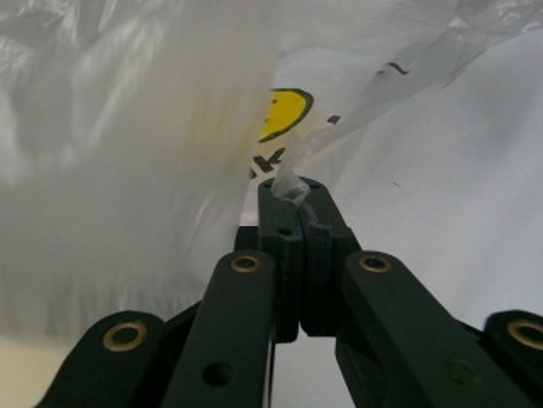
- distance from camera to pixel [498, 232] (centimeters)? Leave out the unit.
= 21.3
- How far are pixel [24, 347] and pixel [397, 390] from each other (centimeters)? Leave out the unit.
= 23.2
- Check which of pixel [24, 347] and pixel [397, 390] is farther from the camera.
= pixel [24, 347]
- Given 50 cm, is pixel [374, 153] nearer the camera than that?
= yes
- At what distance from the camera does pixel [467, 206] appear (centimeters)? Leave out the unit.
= 22.5
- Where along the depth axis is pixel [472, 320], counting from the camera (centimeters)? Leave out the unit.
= 18.8
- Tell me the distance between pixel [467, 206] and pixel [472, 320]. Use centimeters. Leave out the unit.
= 7.0
